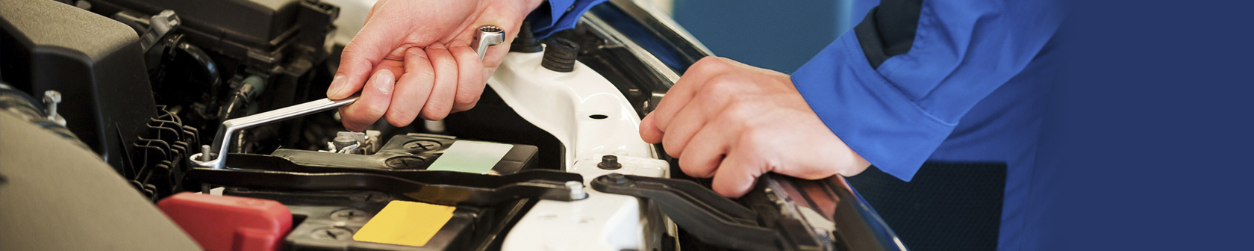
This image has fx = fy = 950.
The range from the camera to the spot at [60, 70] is 0.455 m.
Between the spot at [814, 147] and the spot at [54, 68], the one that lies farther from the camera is the spot at [814, 147].
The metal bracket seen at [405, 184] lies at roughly 0.471 m from the camera.
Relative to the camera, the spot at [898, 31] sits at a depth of 0.529 m.
